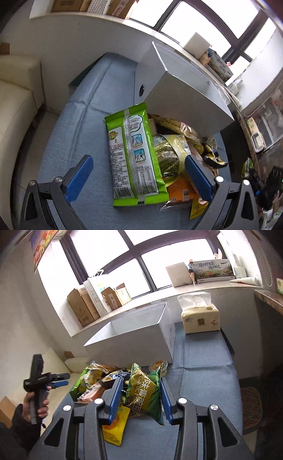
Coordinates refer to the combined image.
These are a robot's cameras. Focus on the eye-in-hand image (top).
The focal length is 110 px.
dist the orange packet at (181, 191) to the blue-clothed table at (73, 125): 22 centimetres
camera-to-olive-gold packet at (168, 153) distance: 15 centimetres
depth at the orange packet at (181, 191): 15 centimetres
